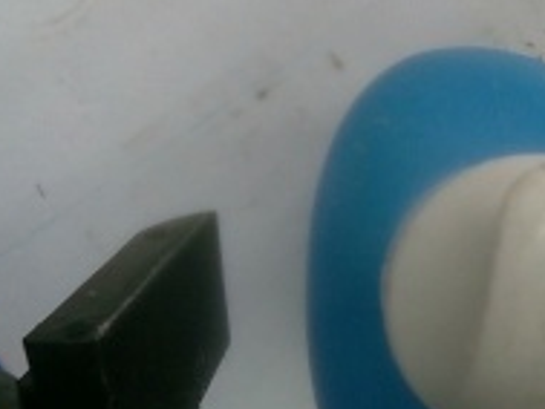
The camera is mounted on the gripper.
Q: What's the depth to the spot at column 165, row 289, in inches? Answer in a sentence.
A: Looking through the camera, the spot at column 165, row 289 is about 3.5 in away.
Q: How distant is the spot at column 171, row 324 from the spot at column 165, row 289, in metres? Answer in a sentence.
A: The distance separating the spot at column 165, row 289 and the spot at column 171, row 324 is roughly 0.005 m.
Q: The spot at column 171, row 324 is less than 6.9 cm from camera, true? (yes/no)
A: no
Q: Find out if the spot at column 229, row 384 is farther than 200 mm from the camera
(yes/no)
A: yes
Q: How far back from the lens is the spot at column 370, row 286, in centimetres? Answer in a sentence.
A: From where the picture was taken, the spot at column 370, row 286 is about 8.1 cm away.
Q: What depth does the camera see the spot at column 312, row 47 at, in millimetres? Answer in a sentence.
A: From where the picture was taken, the spot at column 312, row 47 is about 251 mm away.
